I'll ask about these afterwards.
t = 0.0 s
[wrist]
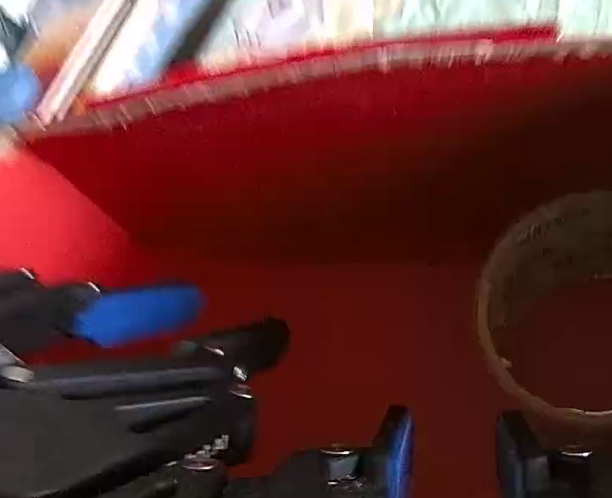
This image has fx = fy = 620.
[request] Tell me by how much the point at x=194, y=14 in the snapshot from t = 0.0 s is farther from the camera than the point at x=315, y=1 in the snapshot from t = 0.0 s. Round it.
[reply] 0.07 metres
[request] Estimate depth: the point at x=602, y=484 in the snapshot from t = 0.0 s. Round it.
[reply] 0.08 metres
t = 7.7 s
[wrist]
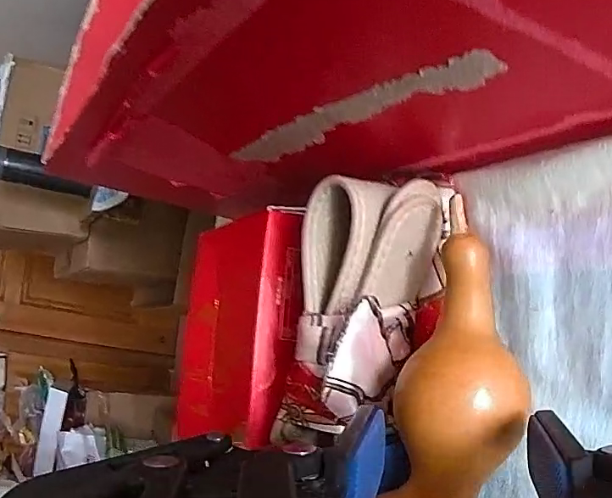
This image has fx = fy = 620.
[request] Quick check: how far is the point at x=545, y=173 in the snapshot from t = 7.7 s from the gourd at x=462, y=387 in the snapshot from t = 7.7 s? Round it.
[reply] 0.08 metres
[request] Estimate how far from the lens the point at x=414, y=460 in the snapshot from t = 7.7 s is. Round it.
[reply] 0.14 metres
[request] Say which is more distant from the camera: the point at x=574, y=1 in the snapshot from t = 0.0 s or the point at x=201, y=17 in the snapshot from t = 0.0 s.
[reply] The point at x=201, y=17 in the snapshot from t = 0.0 s
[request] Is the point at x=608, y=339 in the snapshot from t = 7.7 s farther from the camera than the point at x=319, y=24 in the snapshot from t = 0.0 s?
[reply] No
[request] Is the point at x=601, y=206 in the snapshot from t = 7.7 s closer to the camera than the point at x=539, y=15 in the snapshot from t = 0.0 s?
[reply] Yes
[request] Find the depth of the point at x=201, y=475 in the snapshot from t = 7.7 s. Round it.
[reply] 0.10 metres
